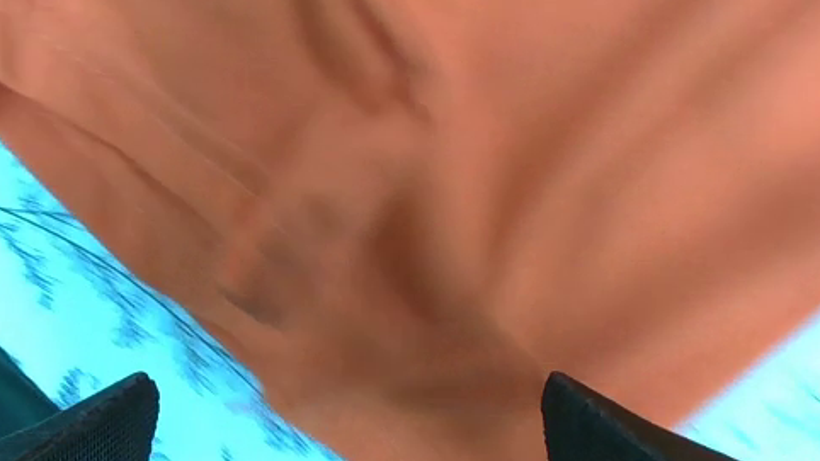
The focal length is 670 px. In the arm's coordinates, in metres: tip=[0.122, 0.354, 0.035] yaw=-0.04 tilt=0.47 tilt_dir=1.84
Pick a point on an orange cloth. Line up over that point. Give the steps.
Orange cloth: pixel (444, 145)
Where the gripper would land: (358, 349)
Error right in the image: about 0.018 m
Error up in the image: about 0.051 m
Image right, in the arm's axes = (cos(yaw), sin(yaw)) = (cos(-0.04), sin(-0.04)) = (0.999, -0.040)
Image up, in the arm's axes = (-sin(yaw), cos(yaw)) = (0.040, 0.999)
Move = error right * image right + error up * image up = 0.018 * (0.999, -0.040) + 0.051 * (0.040, 0.999) = (0.020, 0.050) m
New position = tip + move = (0.122, 0.354) + (0.020, 0.050) = (0.142, 0.404) m
Length of the move = sqrt(0.020^2 + 0.050^2) = 0.054 m
Already lined up (within 0.02 m)? 0.054 >= 0.02, so no
